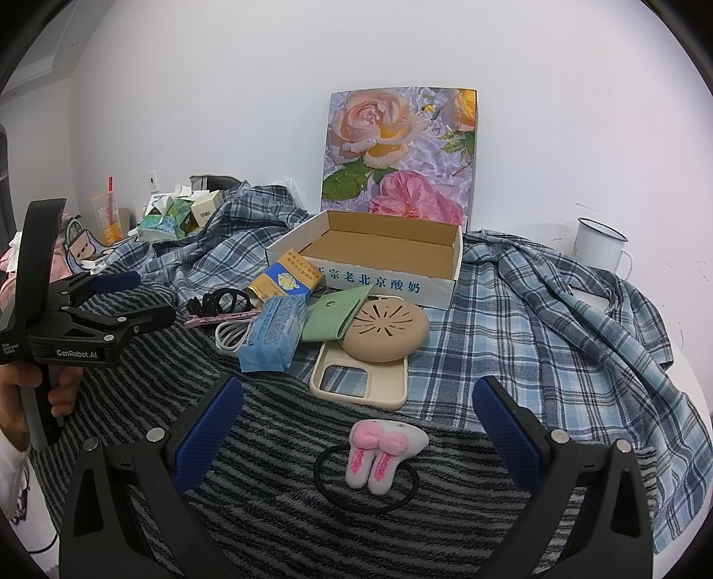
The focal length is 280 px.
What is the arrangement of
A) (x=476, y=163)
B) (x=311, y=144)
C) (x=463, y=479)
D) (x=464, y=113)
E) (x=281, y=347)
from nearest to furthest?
(x=463, y=479) → (x=281, y=347) → (x=464, y=113) → (x=476, y=163) → (x=311, y=144)

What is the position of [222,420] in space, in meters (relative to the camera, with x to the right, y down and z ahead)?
(-0.048, 0.044, 0.083)

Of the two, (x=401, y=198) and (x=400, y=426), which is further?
(x=401, y=198)

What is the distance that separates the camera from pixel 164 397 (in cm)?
16.2

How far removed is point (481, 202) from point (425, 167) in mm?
138

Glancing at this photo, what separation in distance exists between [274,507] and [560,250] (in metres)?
0.617

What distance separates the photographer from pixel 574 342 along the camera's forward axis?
21.5cm

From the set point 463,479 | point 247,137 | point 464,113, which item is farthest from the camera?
point 247,137

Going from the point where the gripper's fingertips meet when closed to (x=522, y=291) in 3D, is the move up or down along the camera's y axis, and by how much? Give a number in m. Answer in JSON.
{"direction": "up", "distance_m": 0.044}

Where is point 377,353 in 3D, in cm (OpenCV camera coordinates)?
(1.7, 4.4, 21.2)

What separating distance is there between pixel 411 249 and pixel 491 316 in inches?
7.18

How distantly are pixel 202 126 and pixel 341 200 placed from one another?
0.564 metres

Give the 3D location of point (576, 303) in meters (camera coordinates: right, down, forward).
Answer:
(0.260, 0.007, 0.246)

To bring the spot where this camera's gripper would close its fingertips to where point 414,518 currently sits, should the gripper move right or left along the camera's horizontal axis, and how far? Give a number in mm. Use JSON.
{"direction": "right", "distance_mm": 29}

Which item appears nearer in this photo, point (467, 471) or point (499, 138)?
point (467, 471)

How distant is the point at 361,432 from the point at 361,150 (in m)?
0.495

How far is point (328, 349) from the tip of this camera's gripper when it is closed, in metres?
0.108

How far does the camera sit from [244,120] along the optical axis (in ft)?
1.864

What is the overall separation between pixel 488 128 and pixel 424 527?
56.8cm

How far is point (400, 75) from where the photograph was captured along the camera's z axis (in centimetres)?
40.2

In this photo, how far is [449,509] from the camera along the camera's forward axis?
10.7cm

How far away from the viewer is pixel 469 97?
0.359 meters

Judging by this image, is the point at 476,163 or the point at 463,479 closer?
the point at 463,479

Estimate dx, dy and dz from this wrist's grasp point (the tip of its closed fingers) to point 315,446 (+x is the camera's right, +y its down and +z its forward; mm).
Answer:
(-26, 54, 19)

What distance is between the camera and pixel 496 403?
85 mm

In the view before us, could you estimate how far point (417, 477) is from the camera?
0.405 feet

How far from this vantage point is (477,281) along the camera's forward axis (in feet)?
1.144
